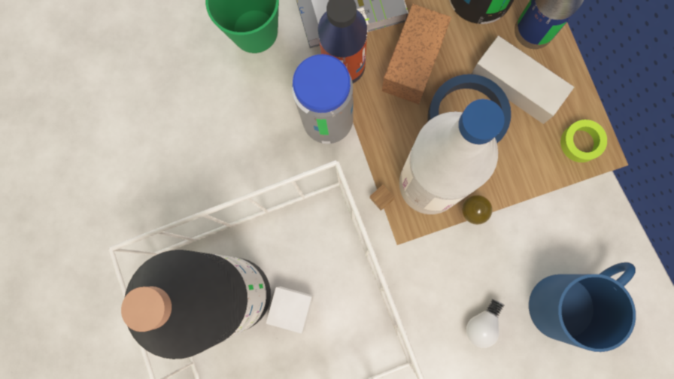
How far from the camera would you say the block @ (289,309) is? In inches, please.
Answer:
26.2 in
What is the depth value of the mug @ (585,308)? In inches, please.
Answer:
27.2 in
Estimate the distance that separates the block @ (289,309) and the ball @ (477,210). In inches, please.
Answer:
9.6 in
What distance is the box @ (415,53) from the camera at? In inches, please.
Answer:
27.2 in
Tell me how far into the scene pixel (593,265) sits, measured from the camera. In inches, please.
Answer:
27.6 in
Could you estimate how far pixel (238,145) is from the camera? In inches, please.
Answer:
29.0 in
